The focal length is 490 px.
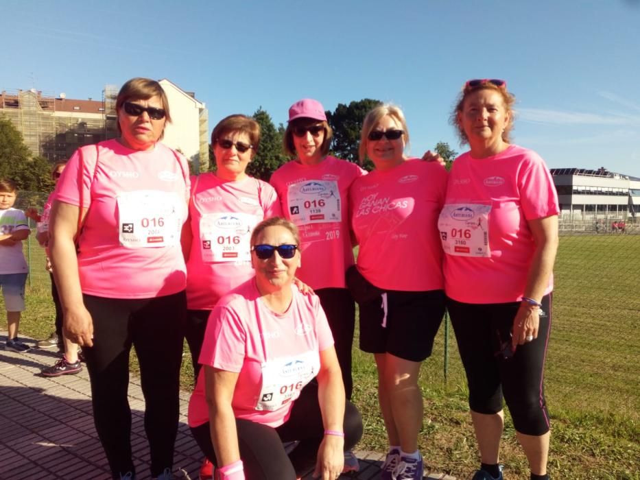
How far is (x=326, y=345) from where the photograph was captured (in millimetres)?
2459

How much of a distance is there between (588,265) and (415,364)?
17.4 metres

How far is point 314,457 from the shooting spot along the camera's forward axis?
8.09 ft

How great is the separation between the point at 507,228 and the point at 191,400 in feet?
5.94

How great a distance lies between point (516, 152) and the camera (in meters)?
2.54

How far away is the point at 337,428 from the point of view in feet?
7.80

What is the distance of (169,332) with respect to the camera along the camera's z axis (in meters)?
2.71

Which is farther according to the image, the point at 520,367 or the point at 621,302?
the point at 621,302

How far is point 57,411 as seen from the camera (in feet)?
13.3

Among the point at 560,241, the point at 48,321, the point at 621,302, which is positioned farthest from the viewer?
the point at 560,241

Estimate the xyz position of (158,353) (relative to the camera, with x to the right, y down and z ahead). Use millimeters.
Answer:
(-891, 625, 2705)

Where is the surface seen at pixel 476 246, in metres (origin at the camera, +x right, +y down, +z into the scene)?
(0.80, 0.03, 2.53)

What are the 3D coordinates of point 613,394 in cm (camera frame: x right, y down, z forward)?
(309, 163, 517)

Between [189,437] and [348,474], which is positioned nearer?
[348,474]

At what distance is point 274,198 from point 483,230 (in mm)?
1278

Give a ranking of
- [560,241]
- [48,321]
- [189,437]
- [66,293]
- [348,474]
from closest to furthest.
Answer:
[66,293] → [348,474] → [189,437] → [48,321] → [560,241]

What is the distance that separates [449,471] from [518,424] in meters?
0.64

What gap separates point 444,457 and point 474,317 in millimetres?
1069

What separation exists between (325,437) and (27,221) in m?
5.41

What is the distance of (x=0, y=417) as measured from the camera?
3.97 m

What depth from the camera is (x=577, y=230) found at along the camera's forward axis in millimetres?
34906

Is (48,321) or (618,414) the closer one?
(618,414)

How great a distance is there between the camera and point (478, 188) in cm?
257
